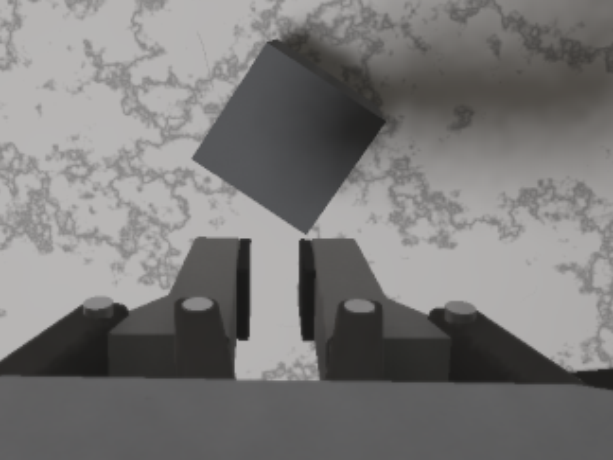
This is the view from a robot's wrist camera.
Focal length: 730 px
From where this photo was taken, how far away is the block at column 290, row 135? 0.240 metres
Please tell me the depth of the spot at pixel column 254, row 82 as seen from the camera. 0.235 metres
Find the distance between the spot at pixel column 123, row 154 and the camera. 0.291 metres
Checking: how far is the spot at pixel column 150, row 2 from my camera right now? 0.273 metres
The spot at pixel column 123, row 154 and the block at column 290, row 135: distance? 0.086 metres
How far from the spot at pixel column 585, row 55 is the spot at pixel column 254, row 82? 0.128 metres
